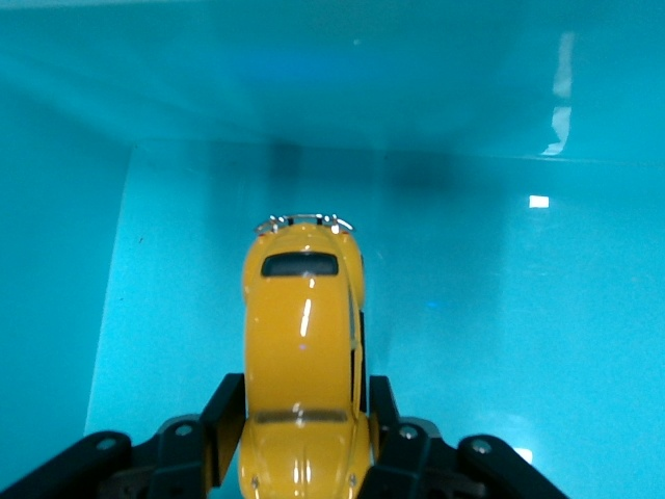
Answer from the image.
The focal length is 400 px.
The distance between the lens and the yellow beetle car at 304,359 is 5 in.
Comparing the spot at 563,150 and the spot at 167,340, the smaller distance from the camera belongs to the spot at 563,150.
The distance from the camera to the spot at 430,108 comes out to 6 in.
